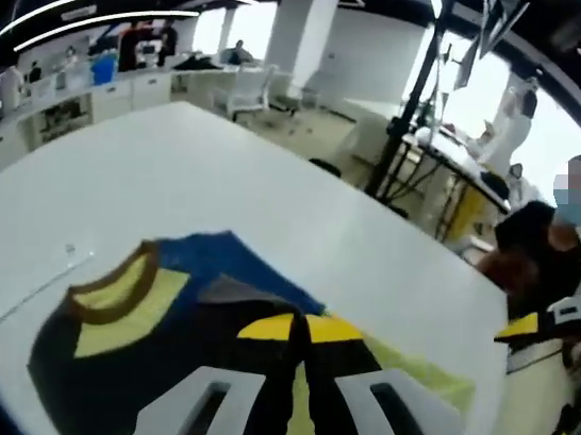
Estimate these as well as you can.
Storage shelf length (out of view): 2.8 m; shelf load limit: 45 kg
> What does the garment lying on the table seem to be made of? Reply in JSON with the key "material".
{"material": "fabric"}
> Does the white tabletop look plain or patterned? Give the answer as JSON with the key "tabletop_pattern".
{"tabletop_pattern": "plain"}
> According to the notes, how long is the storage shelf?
2.8 m
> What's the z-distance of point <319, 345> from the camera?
77mm
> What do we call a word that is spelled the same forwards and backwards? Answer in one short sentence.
It is called a palindrome.
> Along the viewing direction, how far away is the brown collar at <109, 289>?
173mm
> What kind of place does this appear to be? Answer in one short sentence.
It appears to be an indoor lab or workshop with people working in the background.
